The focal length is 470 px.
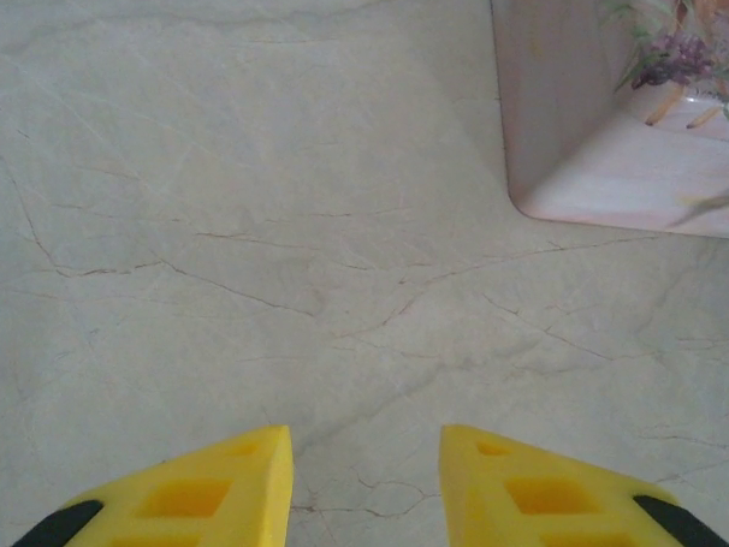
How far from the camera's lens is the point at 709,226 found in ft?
0.712

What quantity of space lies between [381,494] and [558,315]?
0.103 m

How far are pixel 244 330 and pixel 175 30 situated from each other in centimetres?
14.1

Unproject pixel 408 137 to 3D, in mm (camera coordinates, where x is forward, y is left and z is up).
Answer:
(214, -20, 62)

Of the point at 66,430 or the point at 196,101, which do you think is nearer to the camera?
the point at 66,430

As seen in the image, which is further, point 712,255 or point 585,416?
point 712,255

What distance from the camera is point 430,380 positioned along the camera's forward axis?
0.592 feet

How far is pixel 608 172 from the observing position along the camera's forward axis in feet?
0.565

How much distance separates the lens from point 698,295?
0.215 meters

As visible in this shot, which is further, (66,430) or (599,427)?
(599,427)

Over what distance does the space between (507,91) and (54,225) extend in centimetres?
20.2

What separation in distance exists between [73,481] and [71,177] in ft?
0.362

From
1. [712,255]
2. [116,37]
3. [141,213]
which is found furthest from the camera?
[712,255]

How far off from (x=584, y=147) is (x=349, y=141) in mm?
95

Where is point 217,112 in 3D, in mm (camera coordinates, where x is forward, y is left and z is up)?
(200, 63, 69)

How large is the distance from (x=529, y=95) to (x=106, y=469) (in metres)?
0.215

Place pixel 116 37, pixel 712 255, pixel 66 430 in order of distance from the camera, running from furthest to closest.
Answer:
pixel 712 255, pixel 116 37, pixel 66 430

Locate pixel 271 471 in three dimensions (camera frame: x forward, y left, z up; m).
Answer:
(0.075, 0.015, -0.032)

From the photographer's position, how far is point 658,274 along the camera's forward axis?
0.215 metres

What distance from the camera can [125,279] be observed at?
0.564ft

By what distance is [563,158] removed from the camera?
0.576 ft

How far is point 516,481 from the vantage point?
0.234 feet

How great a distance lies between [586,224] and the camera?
0.216 metres
